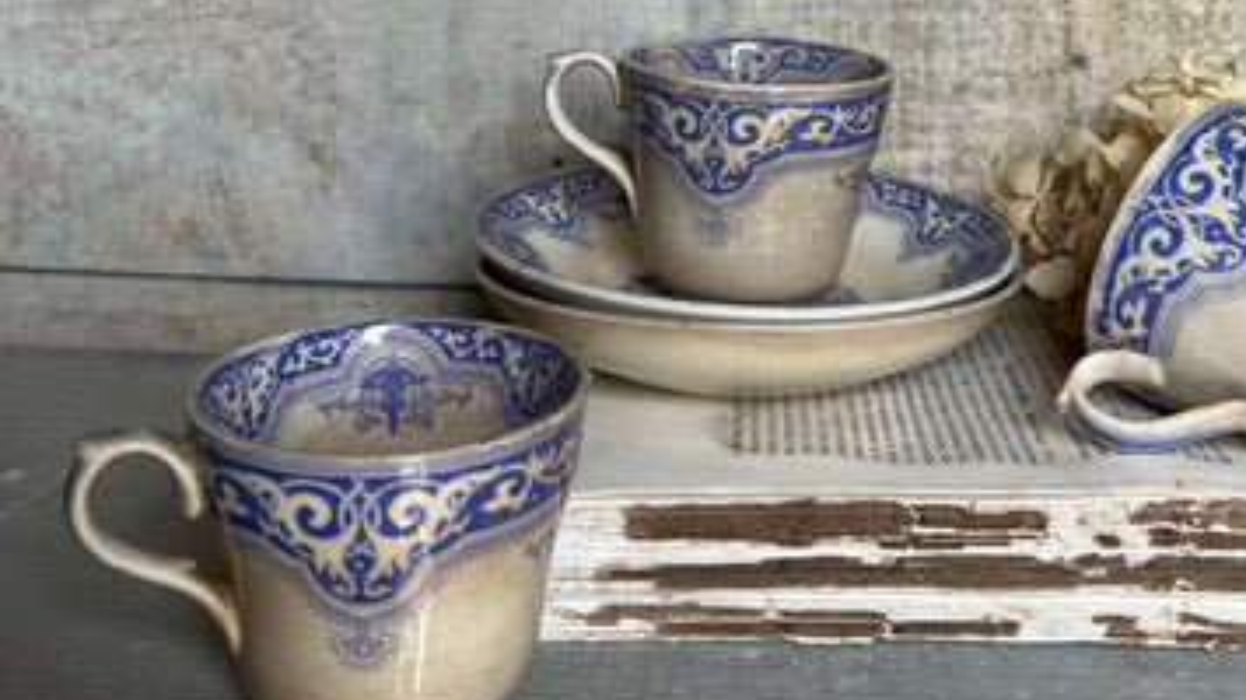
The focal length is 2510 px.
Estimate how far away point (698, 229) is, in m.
0.66
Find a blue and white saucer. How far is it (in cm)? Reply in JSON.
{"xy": [876, 271], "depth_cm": 71.8}
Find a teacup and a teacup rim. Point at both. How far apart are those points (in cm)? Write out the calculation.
Teacup: pixel (369, 523), depth ≈ 50.6 cm
Teacup rim: pixel (386, 460), depth ≈ 50.2 cm
Offset across the image ≈ 1.4 cm
Depth offset = 50.6 - 50.2 = 0.4 cm
Straight-line distance = sqrt(offset across the image^2 + depth offset^2) = sqrt(1.4^2 + 0.4^2) = 1.5 cm
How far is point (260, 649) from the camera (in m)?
0.53
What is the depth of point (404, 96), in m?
0.77
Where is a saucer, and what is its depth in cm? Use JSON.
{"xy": [750, 341], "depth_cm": 62.7}
